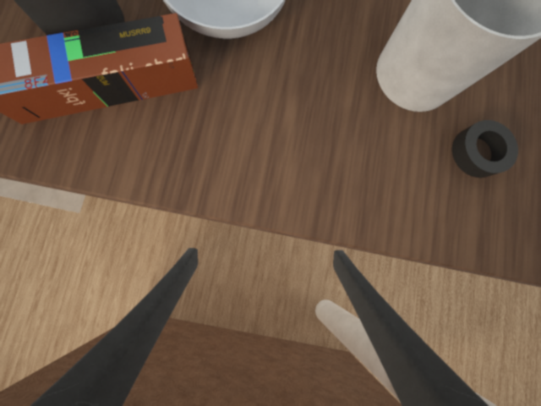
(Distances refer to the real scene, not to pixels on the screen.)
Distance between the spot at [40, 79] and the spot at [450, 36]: 12.6 inches
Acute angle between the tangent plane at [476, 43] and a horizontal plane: 89°
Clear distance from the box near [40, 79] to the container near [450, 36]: 7.3 inches
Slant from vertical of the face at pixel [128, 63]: 88°
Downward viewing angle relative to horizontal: 80°
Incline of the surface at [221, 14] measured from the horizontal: 0°
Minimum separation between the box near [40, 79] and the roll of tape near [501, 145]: 10.6 inches
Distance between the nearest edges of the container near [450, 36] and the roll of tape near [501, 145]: 1.3 inches
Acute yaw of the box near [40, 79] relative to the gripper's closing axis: 16°
